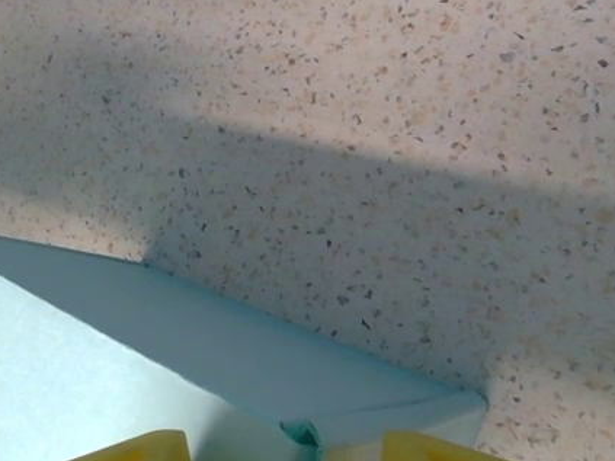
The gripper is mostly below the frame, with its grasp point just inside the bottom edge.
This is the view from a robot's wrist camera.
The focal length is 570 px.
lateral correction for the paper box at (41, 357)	Left
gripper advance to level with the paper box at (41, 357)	3.3 centimetres
